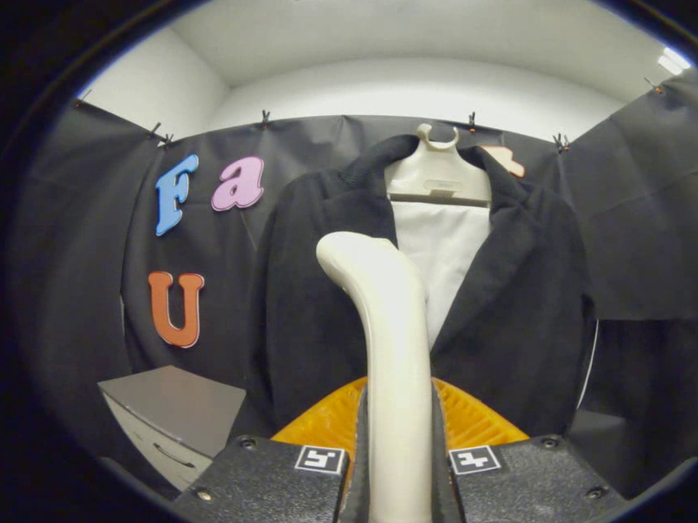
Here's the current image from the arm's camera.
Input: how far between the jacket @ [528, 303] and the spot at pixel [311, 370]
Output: ~9.0 inches.
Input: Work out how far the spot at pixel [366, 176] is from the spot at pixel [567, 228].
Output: ~10.2 inches.
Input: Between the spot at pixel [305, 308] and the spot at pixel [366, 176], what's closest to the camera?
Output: The spot at pixel [305, 308].
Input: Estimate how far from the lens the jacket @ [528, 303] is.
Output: ~8.6 inches.
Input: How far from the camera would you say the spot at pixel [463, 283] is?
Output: ~9.2 inches.
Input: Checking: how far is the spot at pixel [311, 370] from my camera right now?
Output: ~8.9 inches.
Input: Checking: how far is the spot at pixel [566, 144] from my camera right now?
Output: ~25.5 inches.
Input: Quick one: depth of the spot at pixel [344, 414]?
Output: ~3.7 inches.
